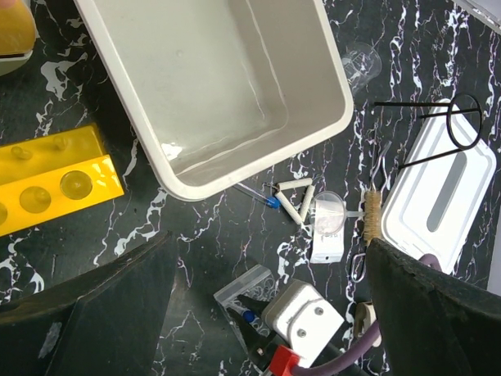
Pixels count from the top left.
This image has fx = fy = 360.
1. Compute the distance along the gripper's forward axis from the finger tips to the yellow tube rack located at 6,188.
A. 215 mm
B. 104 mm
B
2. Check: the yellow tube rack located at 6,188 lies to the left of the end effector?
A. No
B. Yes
B
